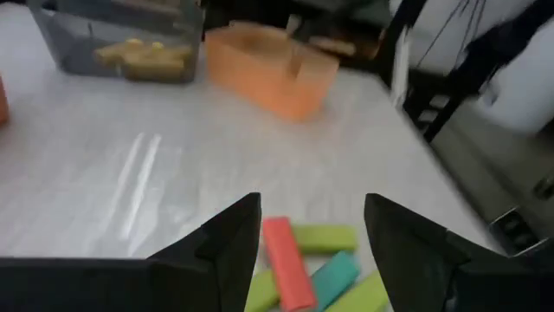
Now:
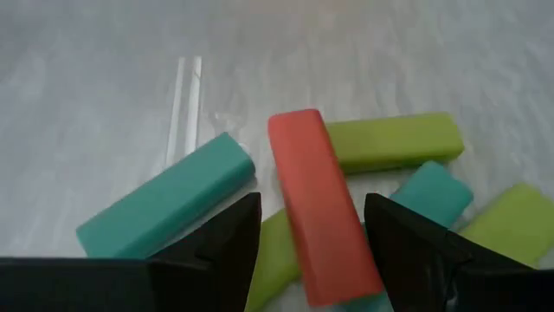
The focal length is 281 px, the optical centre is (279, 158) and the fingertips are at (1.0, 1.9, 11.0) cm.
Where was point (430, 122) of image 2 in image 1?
[342, 229]
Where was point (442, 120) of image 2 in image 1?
[348, 229]
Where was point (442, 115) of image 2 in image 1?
[348, 226]
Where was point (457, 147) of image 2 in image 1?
[354, 245]
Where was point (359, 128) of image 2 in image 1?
[308, 229]
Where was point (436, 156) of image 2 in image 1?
[345, 248]
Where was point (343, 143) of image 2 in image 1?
[300, 236]
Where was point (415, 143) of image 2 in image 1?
[334, 240]
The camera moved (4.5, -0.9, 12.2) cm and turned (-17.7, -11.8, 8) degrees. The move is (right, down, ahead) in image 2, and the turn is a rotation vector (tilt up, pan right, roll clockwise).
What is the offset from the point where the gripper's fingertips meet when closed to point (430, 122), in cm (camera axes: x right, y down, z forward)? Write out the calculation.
Same point in image 1: (342, 229)
Lens distortion: small, but the shift is too small to rely on once the turn is undone
Estimated depth ≈ 14.0 cm
Right of the camera = (x − centre x) × depth / focal length = (430 − 279) × 14.0 / 281 = 7.5 cm
Down from the camera = (y − centre y) × depth / focal length = (122 − 158) × 14.0 / 281 = -1.8 cm
Offset = (right, down, depth) − fingertips = (7.5, -1.8, 14.0) − (1.0, 1.9, 11.0) = (6.5, -3.7, 3.0) cm
Is that point where the fingertips would close? no
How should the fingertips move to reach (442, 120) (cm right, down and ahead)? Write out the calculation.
Same point in image 1: (348, 229)
Lens distortion: small
Corrected for the turn = (348, 229) rotated by (17.7, 11.8, -8) degrees = (415, 128)
Parallax in x = 415 − 442 = -27 px
Pixels from centre = 415 − 279 = 136 px
Depth = (focal length × move right − pixels from centre × move ahead) / parallax = (281 × 4.5 − 136 × 12.2) / (-27) = (1264.5 − 1659.2) / (-27) = -394.7 / (-27) = 14.6 cm
Right of the camera = (x − centre x) × depth / focal length = (442 − 279) × 14.6 / 281 = 8.5 cm
Down from the camera = (y − centre y) × depth / focal length = (120 − 158) × 14.6 / 281 = -2.0 cm
Offset = (right, down, depth) − fingertips = (8.5, -2.0, 14.6) − (1.0, 1.9, 11.0) = (7.5, -3.9, 3.6) cm
Is that point where the fingertips would close? no
